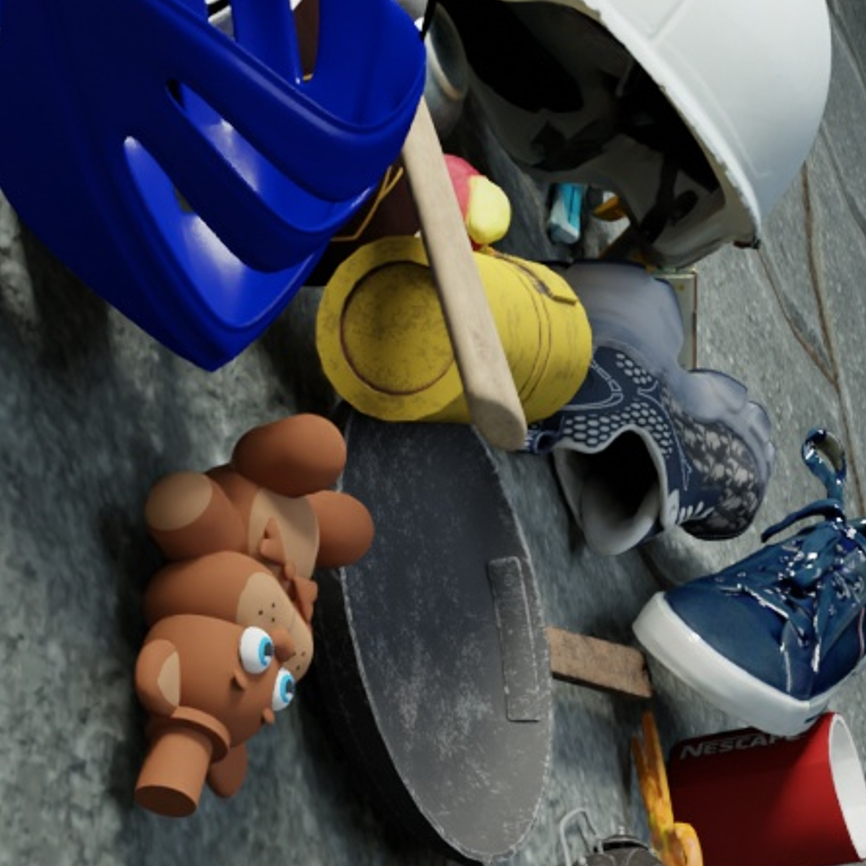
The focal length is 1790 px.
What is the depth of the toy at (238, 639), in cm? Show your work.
Endpoints: (259, 426), (236, 794)
Actual size: about 11.8 cm
Apparent size = sqrt((259 - 236)^2 + (794 - 426)^2) = 369 px
Distance from the camera = focal length * actual size / apparent size = 1790 * 11.8 / 369 = 57.2 cm
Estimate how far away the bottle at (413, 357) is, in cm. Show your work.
Endpoints: (314, 326), (592, 333)
Actual size: about 11.4 cm
Apparent size = sqrt((592 - 314)^2 + (333 - 326)^2) = 278 px
Distance from the camera = focal length * actual size / apparent size = 1790 * 11.4 / 278 = 73.4 cm
